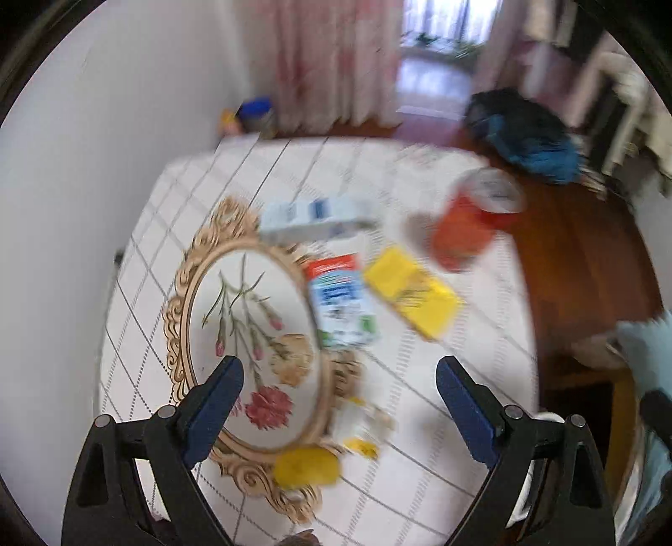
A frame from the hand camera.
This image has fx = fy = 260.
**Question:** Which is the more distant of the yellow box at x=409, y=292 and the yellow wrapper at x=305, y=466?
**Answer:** the yellow box

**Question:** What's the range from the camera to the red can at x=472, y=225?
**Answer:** around 205 millimeters

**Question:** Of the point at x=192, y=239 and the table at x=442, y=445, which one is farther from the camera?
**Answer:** the point at x=192, y=239

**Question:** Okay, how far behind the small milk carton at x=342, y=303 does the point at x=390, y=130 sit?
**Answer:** around 818 millimeters

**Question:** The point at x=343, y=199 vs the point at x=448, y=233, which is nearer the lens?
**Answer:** the point at x=448, y=233

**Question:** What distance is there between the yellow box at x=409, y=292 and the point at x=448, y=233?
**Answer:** around 72 millimeters

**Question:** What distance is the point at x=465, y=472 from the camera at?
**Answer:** around 192 millimeters

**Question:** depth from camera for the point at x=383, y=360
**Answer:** around 243 millimeters

